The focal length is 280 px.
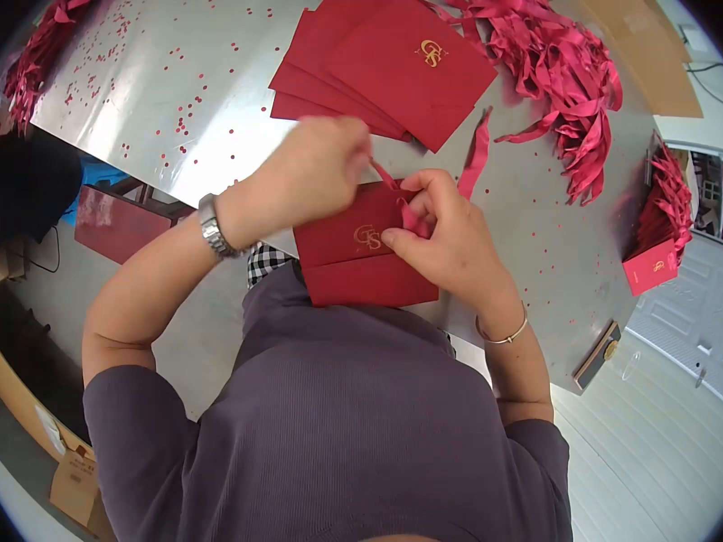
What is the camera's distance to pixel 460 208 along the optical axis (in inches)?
8.25

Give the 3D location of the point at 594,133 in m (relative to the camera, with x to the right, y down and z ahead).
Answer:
(0.311, -0.193, 0.237)

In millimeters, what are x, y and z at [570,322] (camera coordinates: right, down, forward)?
(366, 85, 377)

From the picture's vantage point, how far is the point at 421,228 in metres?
0.250

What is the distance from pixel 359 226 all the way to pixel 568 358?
1.547 ft

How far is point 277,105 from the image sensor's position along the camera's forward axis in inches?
8.86

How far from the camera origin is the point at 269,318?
299mm

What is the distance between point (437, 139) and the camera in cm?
24.3

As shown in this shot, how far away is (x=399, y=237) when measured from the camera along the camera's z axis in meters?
0.240

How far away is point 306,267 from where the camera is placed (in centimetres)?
27.6

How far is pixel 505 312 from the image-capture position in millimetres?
222

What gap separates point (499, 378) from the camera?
0.904ft

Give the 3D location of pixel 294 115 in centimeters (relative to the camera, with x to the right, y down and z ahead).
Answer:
(-6.5, -15.0, 23.1)
